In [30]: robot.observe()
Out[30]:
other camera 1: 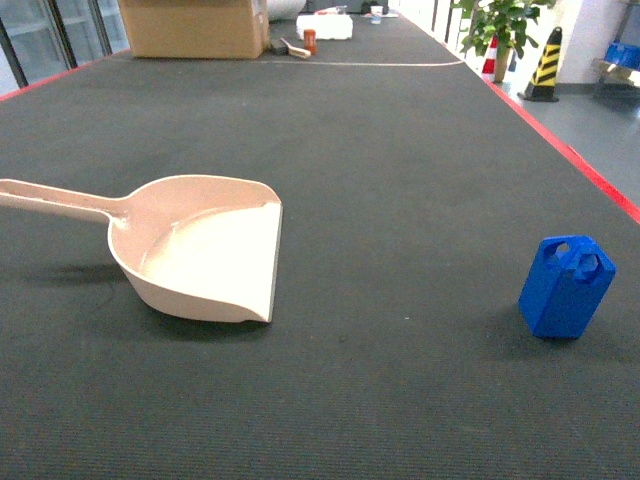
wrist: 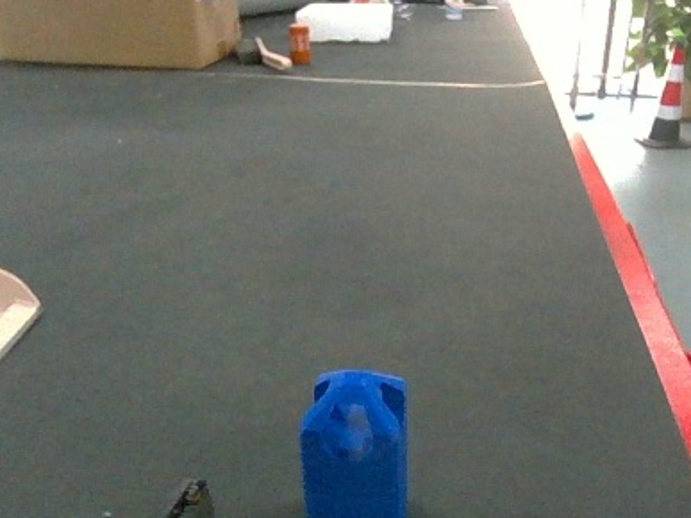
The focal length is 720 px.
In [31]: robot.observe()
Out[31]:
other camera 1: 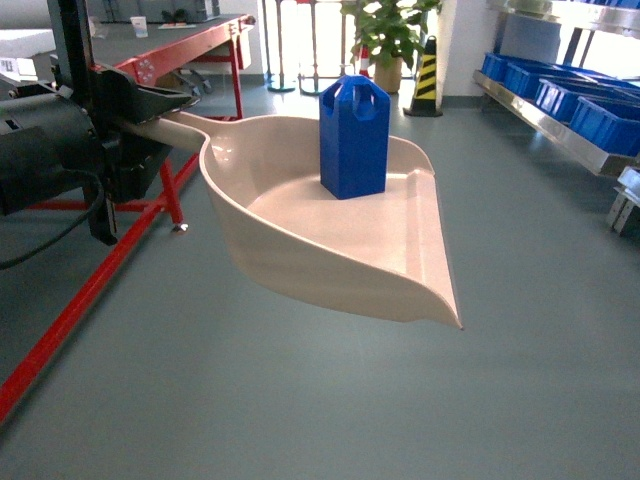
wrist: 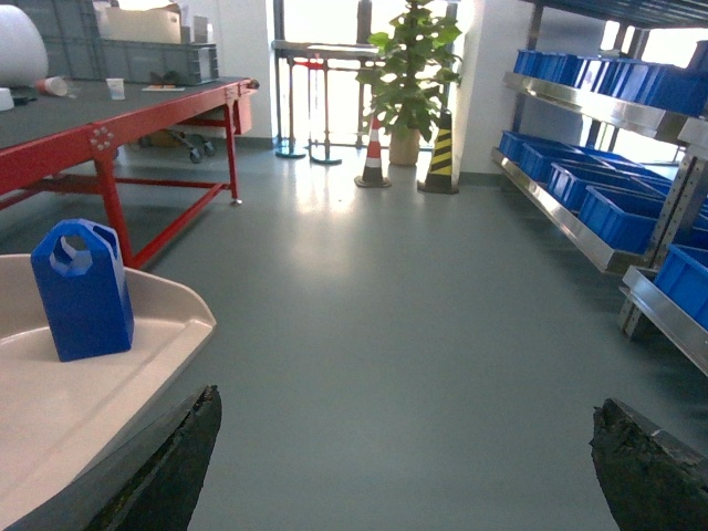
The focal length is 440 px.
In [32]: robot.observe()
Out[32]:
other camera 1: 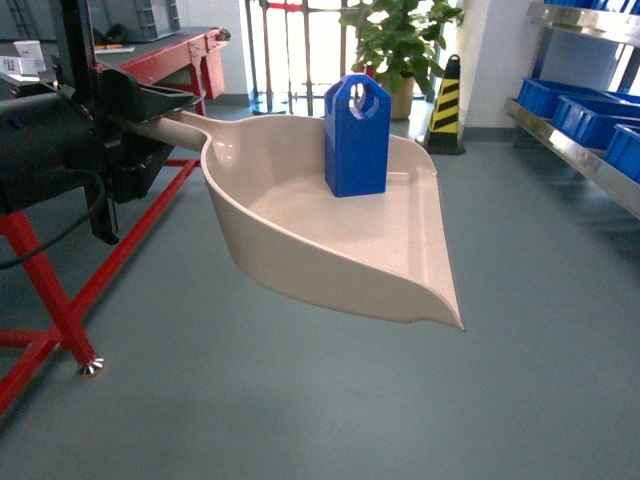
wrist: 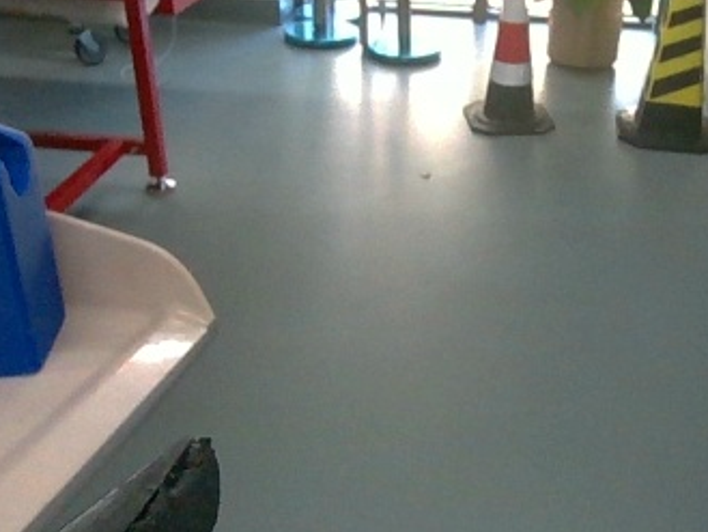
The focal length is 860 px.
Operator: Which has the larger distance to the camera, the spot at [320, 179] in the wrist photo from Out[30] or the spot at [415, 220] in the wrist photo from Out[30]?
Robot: spot at [320, 179] in the wrist photo from Out[30]
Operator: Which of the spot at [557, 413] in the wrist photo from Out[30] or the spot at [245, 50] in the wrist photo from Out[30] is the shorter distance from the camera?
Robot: spot at [557, 413] in the wrist photo from Out[30]
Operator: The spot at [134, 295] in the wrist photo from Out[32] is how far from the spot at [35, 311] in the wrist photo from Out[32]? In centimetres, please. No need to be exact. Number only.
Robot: 4
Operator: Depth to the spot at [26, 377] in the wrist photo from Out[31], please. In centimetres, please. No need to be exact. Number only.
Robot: 29
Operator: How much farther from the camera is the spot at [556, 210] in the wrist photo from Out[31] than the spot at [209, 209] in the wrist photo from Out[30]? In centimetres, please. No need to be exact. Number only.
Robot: 151
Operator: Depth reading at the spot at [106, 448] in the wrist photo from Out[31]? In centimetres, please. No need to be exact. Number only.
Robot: 26
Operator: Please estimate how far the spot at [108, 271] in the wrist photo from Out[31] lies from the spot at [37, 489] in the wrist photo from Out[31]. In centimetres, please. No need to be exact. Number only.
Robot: 14
